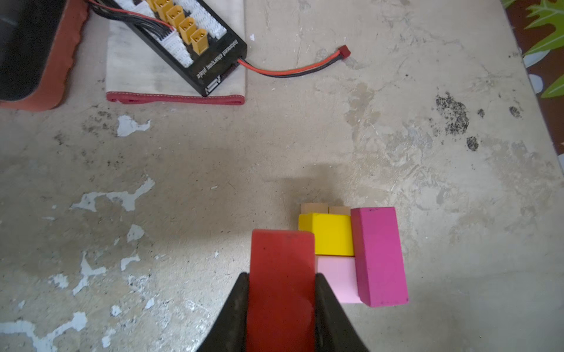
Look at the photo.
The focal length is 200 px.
Query: If a visual-servo error is the red block at pixel (280,313)'s pixel position minus the magenta block at pixel (379,258)'s, does the x part of that error point right or left?
a. left b. right
Result: a.
Query: Which direction, right or left, must x grow across the image so that the magenta block at pixel (379,258) gets a larger x than the red block at pixel (280,313)?
a. right b. left
Result: a.
Query: If they were matching objects, which would take up more pixels in this wrist-camera shot, the red block at pixel (280,313) or the magenta block at pixel (379,258)?
a. the red block b. the magenta block
Result: a.
Query: Which of the magenta block at pixel (379,258) or the red block at pixel (280,313) could the wrist camera touch with a longer straight move?
a. the red block b. the magenta block
Result: b.
